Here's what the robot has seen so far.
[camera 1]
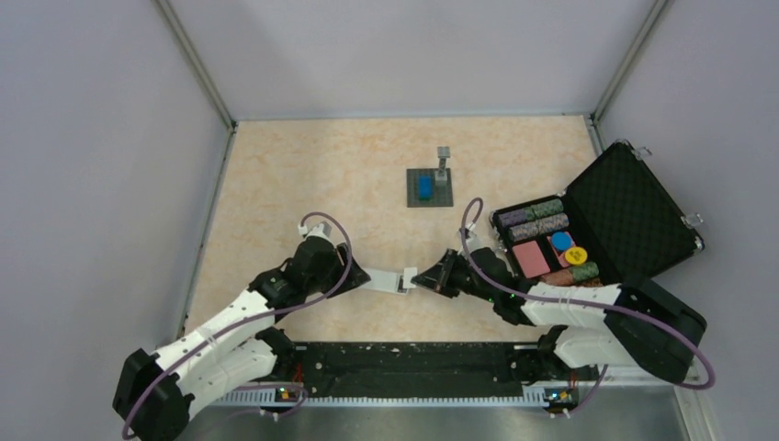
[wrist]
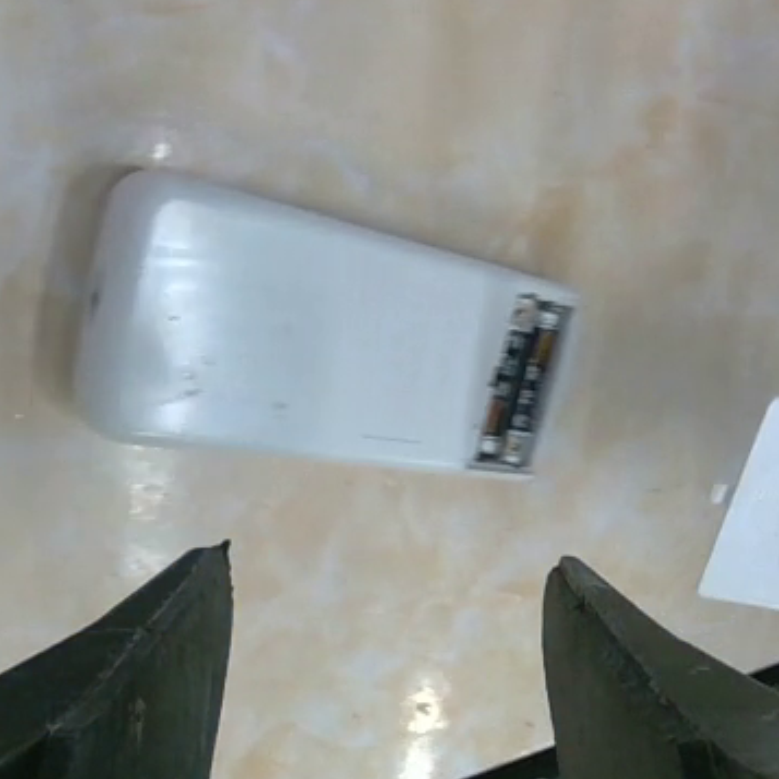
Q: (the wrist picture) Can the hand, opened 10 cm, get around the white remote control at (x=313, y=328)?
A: yes
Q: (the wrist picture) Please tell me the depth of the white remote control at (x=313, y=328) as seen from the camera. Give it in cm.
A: 20.4
